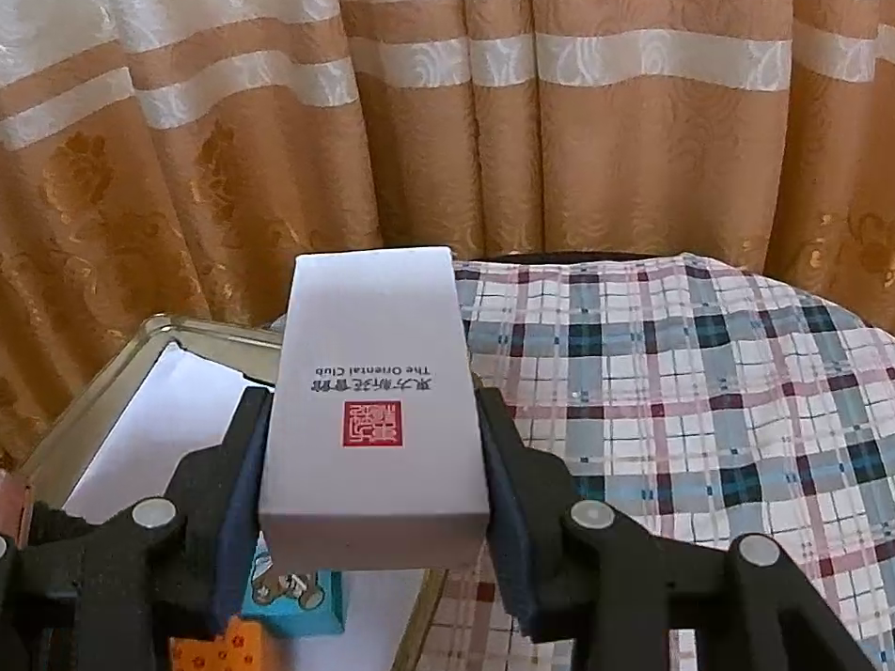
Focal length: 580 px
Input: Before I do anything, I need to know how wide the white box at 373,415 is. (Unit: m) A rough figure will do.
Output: 0.04 m.
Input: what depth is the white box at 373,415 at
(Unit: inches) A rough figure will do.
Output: 4 in.
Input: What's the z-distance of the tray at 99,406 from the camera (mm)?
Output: 285 mm.
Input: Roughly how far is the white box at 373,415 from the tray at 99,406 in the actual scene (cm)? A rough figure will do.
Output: 24 cm.
